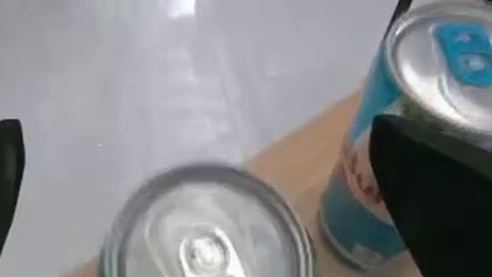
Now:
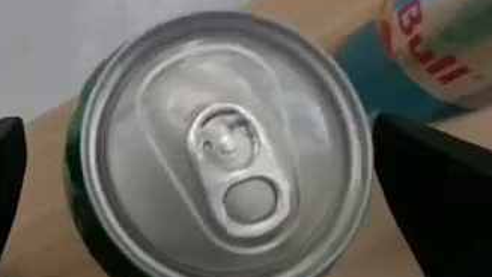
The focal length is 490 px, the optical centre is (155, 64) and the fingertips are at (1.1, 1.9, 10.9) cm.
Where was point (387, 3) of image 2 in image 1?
[341, 150]
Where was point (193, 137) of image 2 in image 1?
[183, 252]
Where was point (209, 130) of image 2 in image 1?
[194, 247]
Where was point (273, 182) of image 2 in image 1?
out of view
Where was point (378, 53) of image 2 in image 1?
[343, 192]
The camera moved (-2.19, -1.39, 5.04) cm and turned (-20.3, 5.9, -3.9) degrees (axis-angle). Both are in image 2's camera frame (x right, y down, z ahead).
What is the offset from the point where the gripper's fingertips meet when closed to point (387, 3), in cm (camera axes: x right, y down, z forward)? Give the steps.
In image 1: (341, 150)
Lens distortion: small
Without the rotation = (341, 150) rotated by (20.3, -5.9, 3.9) degrees = (284, -15)
Shift in x = 284 − 387 = -103 px
Pixels from centre = 284 − 155 = 129 px
Depth = (focal length × move right − pixels from centre × move ahead) / shift = (490 × (-2.19) − 129 × 5.04) / (-103) = (-1073.1 − 650.16) / (-103) = -1723.26 / (-103) = 16.7 cm
Right of the camera = (x − centre x) × depth / focal length = (387 − 155) × 16.7 / 490 = 7.9 cm
Down from the camera = (y − centre y) × depth / focal length = (3 − 64) × 16.7 / 490 = -2.1 cm
Offset = (right, down, depth) − fingertips = (7.9, -2.1, 16.7) − (1.1, 1.9, 10.9) = (6.8, -4.0, 5.8) cm
Would closing now pinch that exact spot? no
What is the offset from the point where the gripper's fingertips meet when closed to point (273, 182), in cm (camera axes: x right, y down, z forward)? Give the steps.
In image 1: out of view, so can't triangulate
Depth by eye ≈ 9.1 cm
Right of the camera = (x − centre x) × depth / focal length = (273 − 155) × 9.1 / 490 = 2.2 cm
Down from the camera = (y − centre y) × depth / focal length = (182 − 64) × 9.1 / 490 = 2.2 cm
Offset = (right, down, depth) − fingertips = (2.2, 2.2, 9.1) − (1.1, 1.9, 10.9) = (1.1, 0.3, -1.8) cm
Would closing now pinch that exact spot? yes
